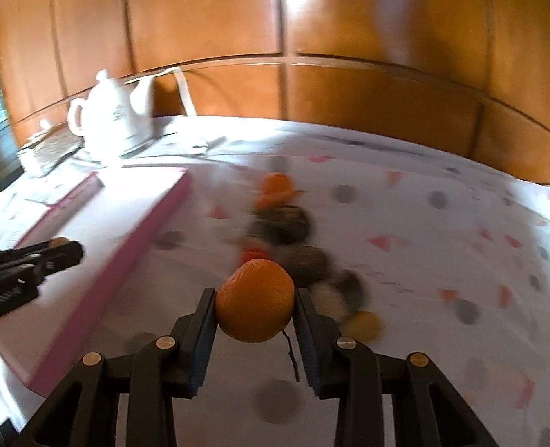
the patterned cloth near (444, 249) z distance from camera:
0.236 meters
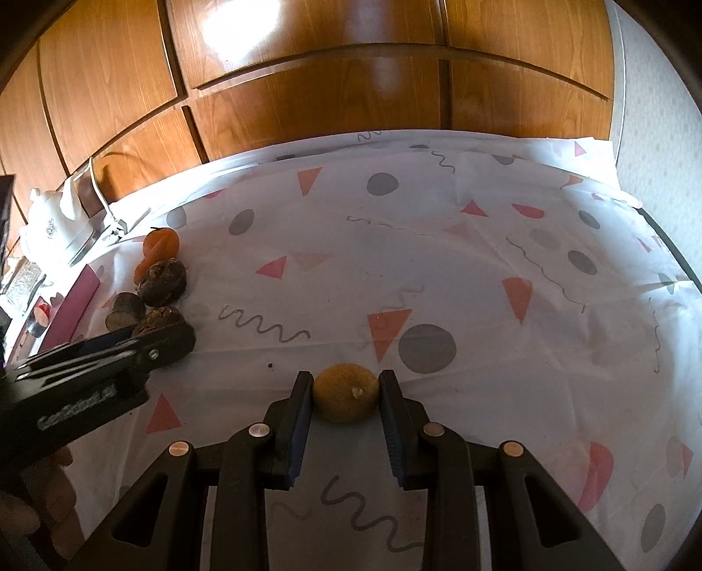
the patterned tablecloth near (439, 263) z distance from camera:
0.169 meters
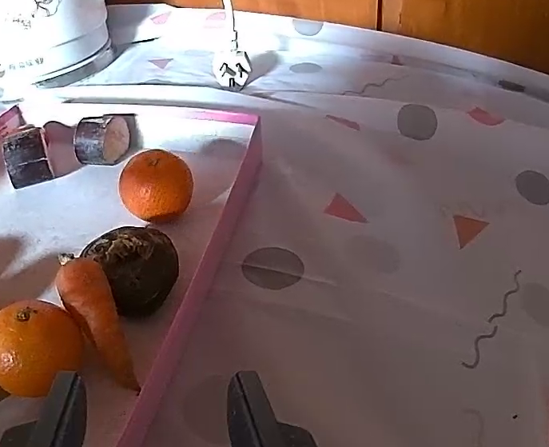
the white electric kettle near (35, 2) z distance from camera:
0.359 meters
